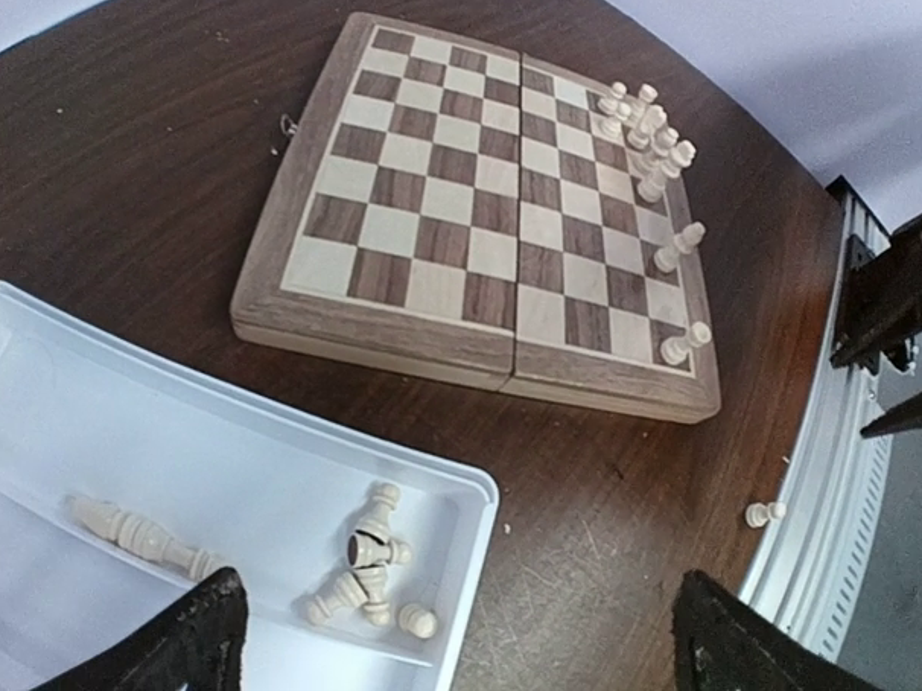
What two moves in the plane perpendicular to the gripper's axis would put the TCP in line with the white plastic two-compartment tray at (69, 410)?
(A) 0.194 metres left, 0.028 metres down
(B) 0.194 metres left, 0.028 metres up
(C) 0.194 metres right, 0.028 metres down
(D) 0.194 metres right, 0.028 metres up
A
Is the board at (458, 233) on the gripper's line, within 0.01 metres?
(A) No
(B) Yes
A
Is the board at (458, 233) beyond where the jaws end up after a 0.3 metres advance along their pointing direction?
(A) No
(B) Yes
A
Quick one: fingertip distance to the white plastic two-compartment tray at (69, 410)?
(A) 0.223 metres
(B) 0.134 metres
A
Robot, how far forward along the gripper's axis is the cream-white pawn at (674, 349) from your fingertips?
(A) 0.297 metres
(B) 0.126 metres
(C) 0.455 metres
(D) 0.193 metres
D
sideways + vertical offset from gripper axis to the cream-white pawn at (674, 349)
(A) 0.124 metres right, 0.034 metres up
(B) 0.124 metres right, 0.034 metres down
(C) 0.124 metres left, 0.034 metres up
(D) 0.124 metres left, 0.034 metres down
B
